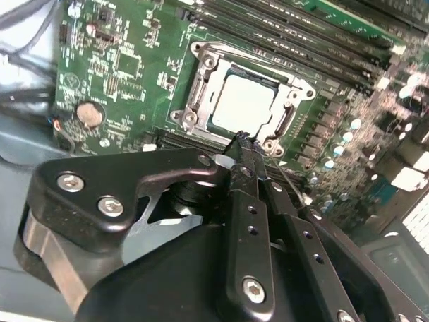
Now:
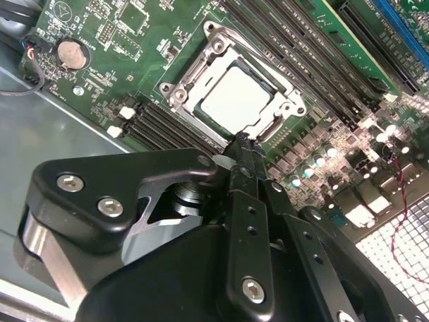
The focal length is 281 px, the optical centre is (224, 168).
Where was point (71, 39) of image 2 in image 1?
[85, 102]
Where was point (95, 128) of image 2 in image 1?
hidden
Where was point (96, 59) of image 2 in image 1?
[110, 111]
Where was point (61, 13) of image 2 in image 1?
[70, 83]
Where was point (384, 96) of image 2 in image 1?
[392, 50]
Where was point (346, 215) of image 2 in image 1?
[392, 182]
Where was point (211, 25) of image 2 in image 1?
[197, 45]
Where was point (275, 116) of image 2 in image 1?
[286, 108]
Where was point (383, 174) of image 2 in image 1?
[422, 128]
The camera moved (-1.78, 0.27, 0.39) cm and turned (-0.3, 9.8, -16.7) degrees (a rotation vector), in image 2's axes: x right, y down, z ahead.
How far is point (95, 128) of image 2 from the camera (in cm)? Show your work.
Match in image 1: hidden, so can't triangulate
Depth by eye ~ 23.2 cm
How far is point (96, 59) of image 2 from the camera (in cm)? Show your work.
Match in image 1: (110, 111)
Lens distortion: small
With the camera's turn undone = (110, 111) rotated by (0.3, -9.8, 16.7) degrees = (74, 64)
Disparity in x = 74 - 96 = -22 px
Pixels from centre = 74 - 224 = -150 px
Depth = (focal length * move right - pixels from centre * move ahead) / disparity = (281 * (-1.78) - (-150) * 0.39) / (-22) = (-500.18 - (-58.5)) / (-22) = -441.68 / (-22) = 20.1 cm
